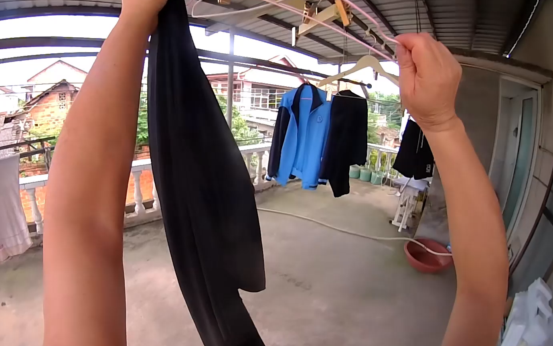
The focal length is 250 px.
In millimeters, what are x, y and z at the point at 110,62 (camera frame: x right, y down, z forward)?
(-149, -103, 172)

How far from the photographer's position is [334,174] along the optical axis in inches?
78.07

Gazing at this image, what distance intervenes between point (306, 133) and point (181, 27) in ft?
5.31

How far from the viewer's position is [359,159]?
2162 mm

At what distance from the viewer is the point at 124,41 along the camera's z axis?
0.584 feet

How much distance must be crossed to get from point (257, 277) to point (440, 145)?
30.3 centimetres

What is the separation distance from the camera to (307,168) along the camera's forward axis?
188.9 cm

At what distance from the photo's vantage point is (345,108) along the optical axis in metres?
2.08

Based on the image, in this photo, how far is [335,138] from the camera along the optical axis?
1955 millimetres

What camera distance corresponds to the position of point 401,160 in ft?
7.28

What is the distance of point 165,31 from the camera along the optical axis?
0.23 metres

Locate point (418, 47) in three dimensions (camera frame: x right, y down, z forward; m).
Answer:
(0.145, -0.117, 0.189)

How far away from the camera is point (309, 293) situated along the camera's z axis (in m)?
2.03

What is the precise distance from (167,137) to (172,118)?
0.082 feet

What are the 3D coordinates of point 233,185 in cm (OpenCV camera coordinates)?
(-5.1, 1.5, 28.9)
